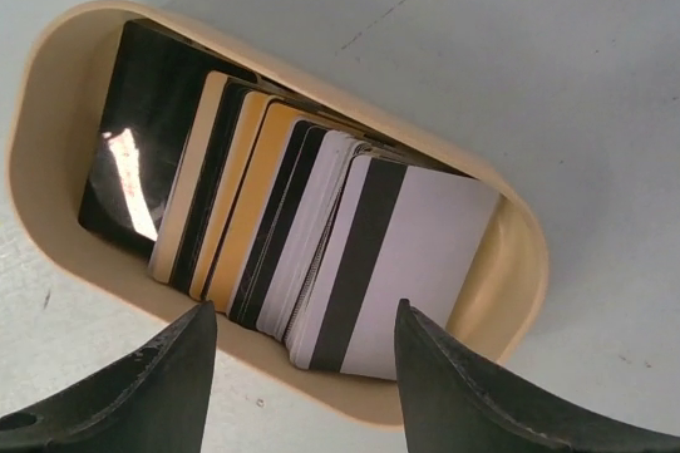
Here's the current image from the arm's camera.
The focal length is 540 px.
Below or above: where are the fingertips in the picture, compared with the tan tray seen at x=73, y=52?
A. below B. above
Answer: A.
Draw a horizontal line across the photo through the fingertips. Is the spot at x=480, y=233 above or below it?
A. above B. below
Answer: A.
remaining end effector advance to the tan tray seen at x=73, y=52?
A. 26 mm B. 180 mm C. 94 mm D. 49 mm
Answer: C.
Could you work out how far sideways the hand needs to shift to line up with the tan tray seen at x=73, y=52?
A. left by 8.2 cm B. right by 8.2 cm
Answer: A.
